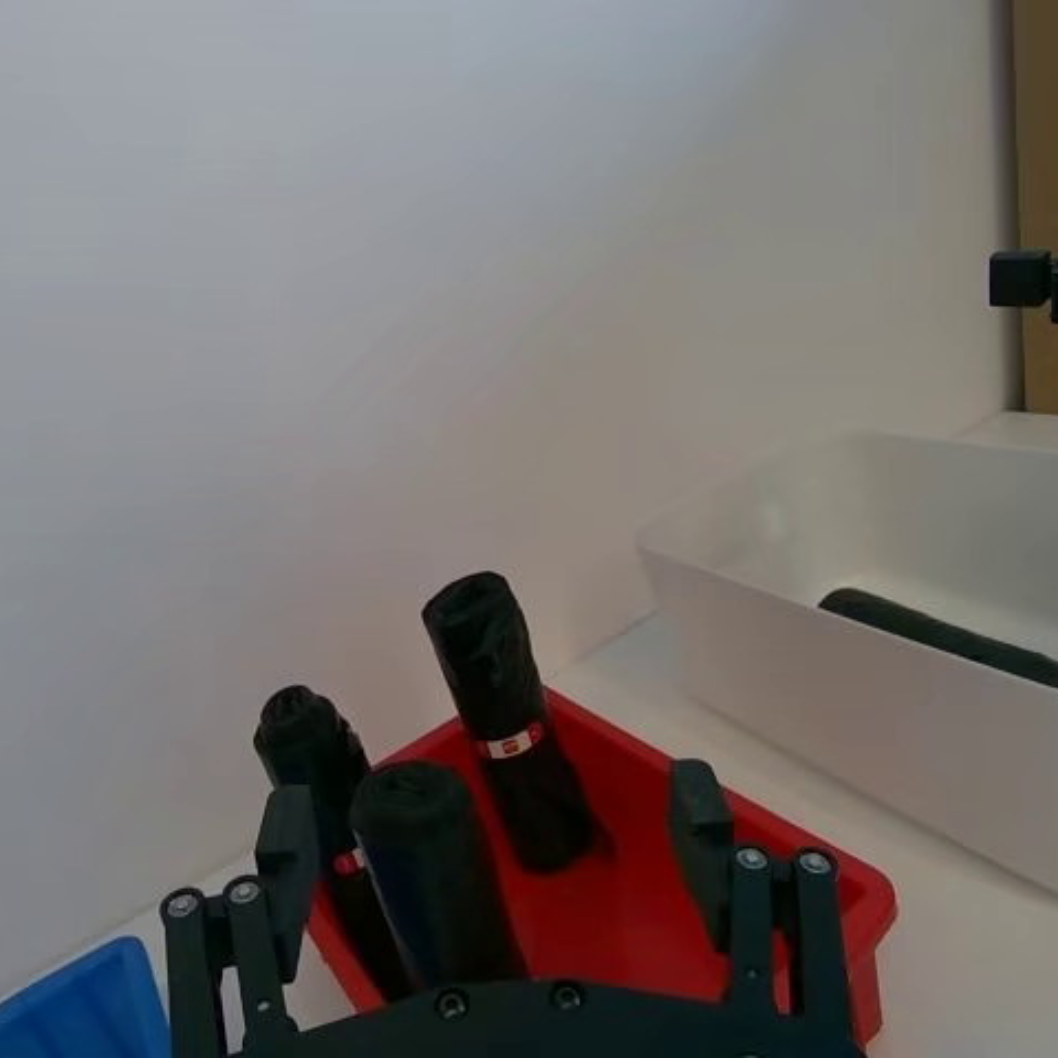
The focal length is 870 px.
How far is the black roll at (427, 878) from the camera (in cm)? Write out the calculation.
True span ≈ 3.7 cm
Endpoints: (380, 894), (489, 858)
Span in pixels = √((489 − 380)² + (894 − 858)²) = 115 px
Distance = focal length × true span / span in pixels = 870 × 3.7 / 115 = 28.0 cm
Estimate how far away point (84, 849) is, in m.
0.494
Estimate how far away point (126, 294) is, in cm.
45.2
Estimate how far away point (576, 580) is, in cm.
63.1
